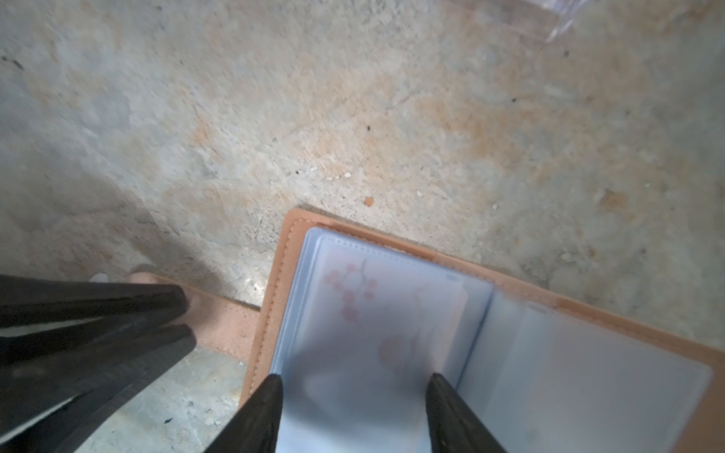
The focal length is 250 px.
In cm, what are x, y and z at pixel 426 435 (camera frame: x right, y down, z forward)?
(2.8, 6.7, 9.4)

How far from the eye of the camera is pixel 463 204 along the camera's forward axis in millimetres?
95

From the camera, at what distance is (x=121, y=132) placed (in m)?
0.100

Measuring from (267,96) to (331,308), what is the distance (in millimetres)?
77

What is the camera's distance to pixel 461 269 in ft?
0.318

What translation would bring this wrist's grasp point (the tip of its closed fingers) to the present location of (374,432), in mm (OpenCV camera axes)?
(8, 17, 0)

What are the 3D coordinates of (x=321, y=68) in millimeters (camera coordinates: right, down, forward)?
(-11, -59, 93)

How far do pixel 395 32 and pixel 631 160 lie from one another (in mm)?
93

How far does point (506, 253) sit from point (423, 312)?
0.039 meters

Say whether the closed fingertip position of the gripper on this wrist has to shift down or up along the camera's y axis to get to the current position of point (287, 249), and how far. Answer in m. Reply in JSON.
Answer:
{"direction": "up", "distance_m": 0.047}

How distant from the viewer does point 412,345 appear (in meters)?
0.092

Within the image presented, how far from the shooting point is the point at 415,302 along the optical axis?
91mm

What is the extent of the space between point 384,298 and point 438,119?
2.50 inches

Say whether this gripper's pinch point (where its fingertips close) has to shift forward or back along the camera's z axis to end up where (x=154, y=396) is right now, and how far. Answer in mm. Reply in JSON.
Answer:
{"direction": "forward", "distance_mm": 18}

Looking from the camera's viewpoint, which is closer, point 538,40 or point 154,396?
point 538,40

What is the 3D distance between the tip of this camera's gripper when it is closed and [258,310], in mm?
47

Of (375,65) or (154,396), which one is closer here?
(375,65)

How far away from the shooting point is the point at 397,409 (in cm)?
9.4

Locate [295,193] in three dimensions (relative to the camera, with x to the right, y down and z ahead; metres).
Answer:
(-0.022, -0.017, 0.098)

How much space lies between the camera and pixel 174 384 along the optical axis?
4.39 inches

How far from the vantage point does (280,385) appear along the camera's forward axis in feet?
0.300

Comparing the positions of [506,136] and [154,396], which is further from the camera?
[154,396]

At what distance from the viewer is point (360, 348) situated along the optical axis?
9.3 cm

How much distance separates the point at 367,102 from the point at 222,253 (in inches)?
3.09

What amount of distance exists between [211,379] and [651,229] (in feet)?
0.593
